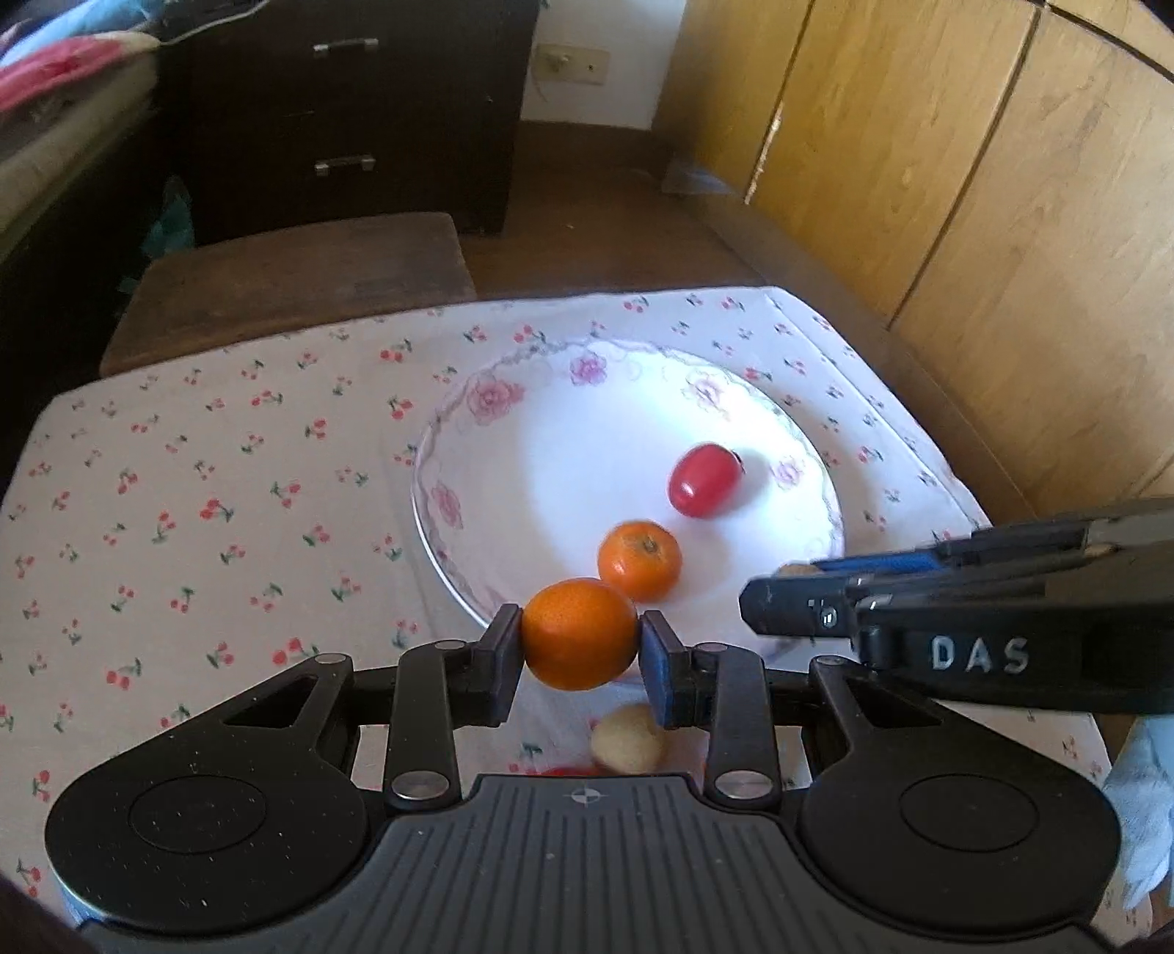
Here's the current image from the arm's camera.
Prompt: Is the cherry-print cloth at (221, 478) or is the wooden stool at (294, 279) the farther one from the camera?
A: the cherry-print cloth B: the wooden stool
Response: B: the wooden stool

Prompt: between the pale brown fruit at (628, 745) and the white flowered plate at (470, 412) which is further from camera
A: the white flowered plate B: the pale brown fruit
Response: A: the white flowered plate

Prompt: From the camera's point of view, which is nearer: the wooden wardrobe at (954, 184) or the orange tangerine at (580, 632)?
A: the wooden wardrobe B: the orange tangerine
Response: B: the orange tangerine

